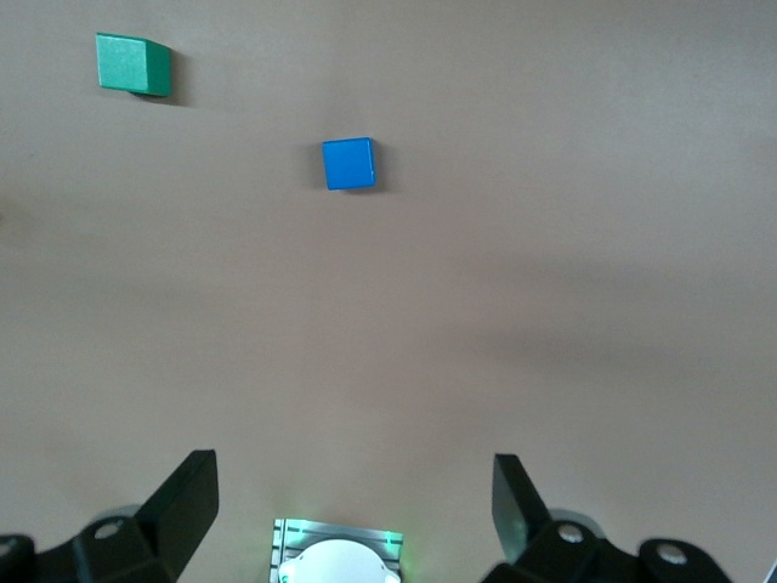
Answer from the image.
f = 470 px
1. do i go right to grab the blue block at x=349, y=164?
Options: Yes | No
No
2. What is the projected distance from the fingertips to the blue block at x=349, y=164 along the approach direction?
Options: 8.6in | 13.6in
13.6in
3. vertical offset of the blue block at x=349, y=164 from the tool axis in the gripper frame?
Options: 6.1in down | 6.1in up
6.1in up
